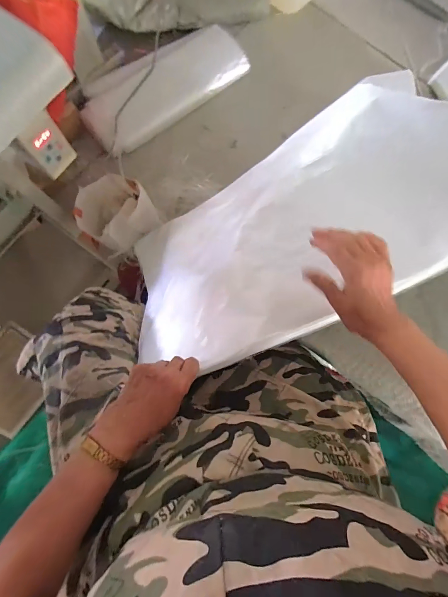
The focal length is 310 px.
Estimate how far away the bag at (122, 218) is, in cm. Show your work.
Endpoints: (79, 188), (132, 249)
Actual size ≈ 22.4 cm
Apparent size = √((132 - 79)² + (249 - 188)²) = 81 px
Depth = focal length · actual size / apparent size = 310 · 22.4 / 81 = 85.7 cm
